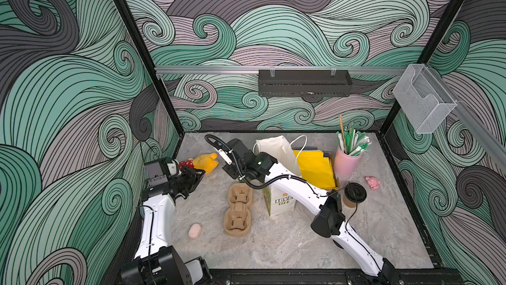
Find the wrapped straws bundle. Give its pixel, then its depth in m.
(352, 142), 0.963 m
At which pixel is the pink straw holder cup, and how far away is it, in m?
(345, 165), 1.016 m
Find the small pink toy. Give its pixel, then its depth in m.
(374, 183), 0.974 m
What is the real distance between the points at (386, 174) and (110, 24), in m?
1.291
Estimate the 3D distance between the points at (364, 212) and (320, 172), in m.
0.253
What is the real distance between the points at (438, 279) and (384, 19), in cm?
98.5
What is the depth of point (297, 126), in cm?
124.6
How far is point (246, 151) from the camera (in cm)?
65.6
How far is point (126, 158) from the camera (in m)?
0.824
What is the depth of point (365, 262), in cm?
63.1
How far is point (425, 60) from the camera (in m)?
0.918
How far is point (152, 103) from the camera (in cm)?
99.2
